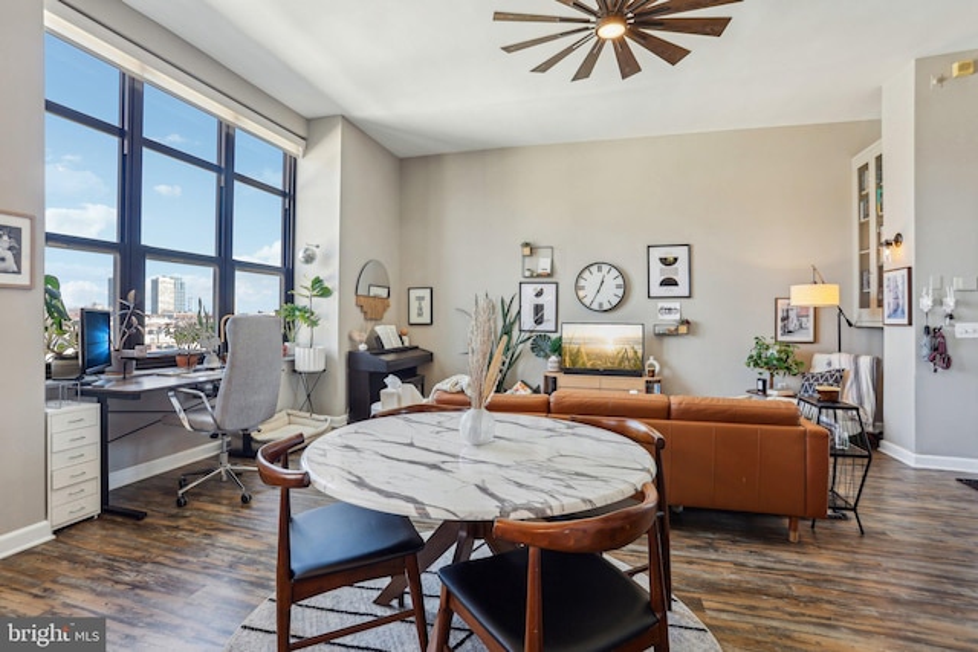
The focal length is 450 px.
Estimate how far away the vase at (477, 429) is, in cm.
154.2
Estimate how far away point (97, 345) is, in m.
2.70
